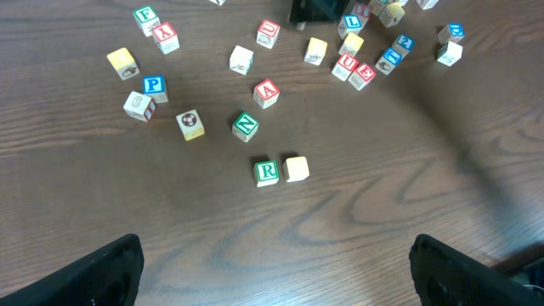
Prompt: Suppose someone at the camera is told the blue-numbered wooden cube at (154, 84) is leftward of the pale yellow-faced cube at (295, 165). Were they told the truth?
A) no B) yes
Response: B) yes

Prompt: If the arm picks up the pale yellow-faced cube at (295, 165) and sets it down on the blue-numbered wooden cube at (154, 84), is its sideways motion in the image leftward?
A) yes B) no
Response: A) yes

